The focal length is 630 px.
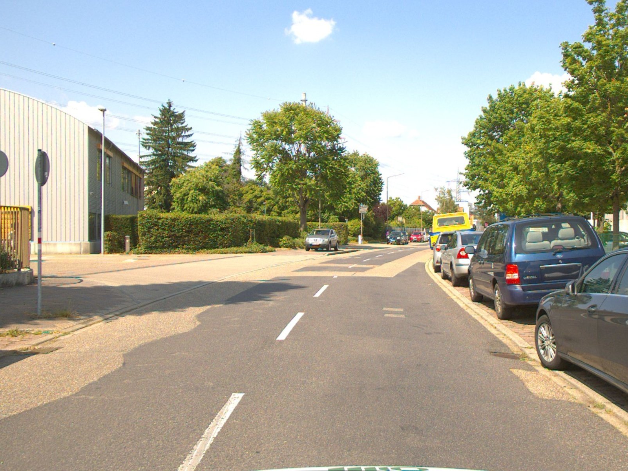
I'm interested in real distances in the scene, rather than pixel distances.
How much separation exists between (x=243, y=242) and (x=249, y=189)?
3715cm

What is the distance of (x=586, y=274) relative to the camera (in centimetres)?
662

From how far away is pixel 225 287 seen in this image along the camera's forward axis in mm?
16567

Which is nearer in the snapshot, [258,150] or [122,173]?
[122,173]

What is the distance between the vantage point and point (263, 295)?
1413 centimetres

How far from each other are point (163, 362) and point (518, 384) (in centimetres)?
389

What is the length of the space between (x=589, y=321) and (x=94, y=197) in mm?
37771

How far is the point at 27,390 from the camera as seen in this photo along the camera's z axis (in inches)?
243

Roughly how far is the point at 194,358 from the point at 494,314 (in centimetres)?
594

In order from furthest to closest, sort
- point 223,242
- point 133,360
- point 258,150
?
1. point 258,150
2. point 223,242
3. point 133,360

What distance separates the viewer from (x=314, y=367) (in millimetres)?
6916

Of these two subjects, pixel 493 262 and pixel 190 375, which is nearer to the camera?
pixel 190 375

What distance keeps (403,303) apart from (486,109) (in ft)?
134

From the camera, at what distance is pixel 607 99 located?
21.1 metres

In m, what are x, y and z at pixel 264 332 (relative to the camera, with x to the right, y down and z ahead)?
(-0.72, 1.34, 9.23)

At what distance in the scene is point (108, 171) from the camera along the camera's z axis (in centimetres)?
4637

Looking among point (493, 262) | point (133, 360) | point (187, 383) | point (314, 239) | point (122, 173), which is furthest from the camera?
point (122, 173)

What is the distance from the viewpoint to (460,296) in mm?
14793

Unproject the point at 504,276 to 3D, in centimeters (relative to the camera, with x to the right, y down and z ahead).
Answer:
(325, 67, 1068)

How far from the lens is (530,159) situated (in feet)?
112

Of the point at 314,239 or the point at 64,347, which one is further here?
the point at 314,239

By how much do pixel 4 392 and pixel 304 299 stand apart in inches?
298

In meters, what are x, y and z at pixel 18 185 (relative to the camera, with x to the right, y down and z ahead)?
(-17.14, -2.76, 37.65)
